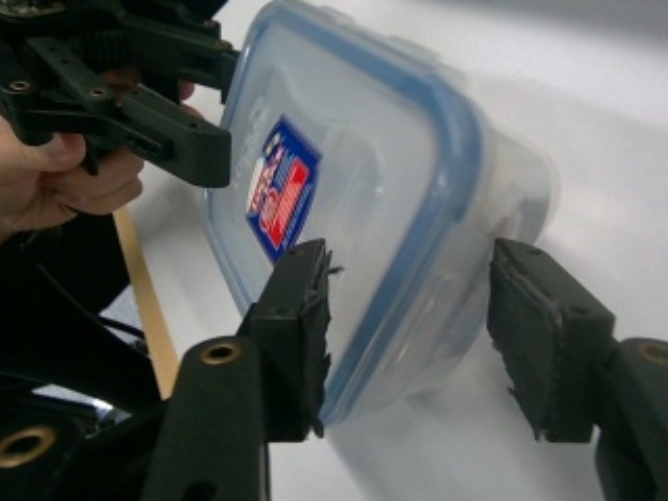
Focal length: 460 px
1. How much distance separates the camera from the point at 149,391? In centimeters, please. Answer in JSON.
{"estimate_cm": 58.0}
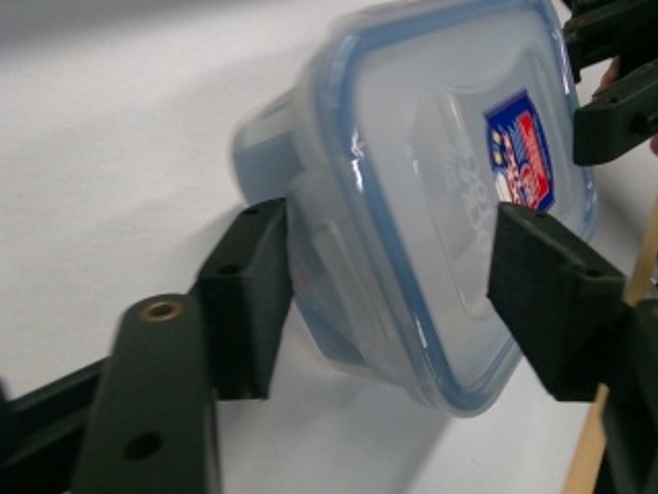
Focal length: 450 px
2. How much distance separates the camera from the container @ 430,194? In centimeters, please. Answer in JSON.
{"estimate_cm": 10.3}
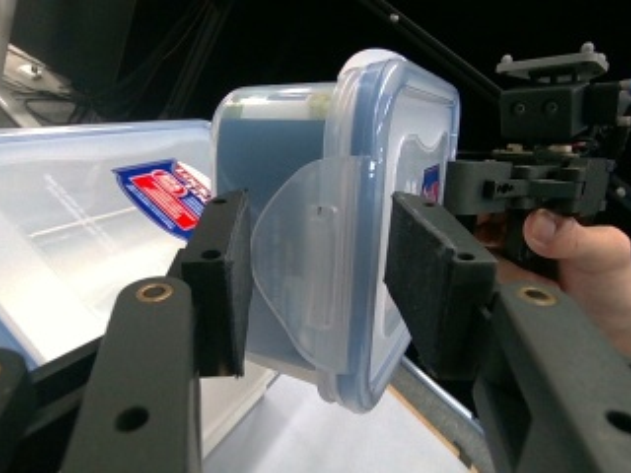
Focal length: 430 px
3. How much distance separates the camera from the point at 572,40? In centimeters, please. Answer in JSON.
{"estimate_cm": 98.0}
